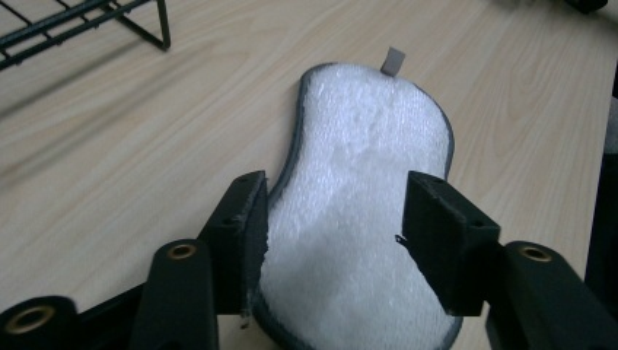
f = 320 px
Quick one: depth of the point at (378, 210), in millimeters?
153 mm
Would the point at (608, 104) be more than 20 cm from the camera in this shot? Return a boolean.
true
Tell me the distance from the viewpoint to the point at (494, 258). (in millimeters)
70 mm
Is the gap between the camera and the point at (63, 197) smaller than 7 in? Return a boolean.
true
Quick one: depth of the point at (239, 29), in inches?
8.4 in
